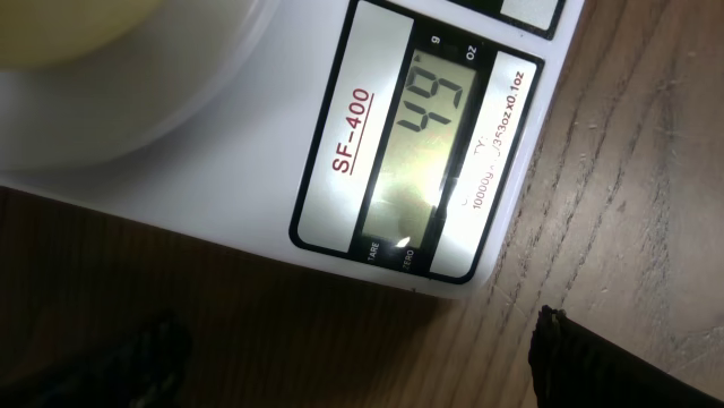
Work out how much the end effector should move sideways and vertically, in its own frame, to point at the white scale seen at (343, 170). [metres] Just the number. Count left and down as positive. (0.005, -0.037)
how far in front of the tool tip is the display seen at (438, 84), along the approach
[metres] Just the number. 0.033
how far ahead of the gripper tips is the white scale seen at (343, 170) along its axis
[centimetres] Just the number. 2.3
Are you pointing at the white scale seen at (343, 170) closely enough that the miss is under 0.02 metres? no
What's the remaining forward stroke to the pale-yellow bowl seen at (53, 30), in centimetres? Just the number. 1.1
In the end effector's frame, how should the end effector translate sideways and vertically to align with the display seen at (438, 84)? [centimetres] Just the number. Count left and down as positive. (-2.1, -5.8)
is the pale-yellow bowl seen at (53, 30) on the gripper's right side no
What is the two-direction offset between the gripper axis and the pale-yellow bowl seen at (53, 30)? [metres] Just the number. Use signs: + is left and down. (0.062, -0.072)
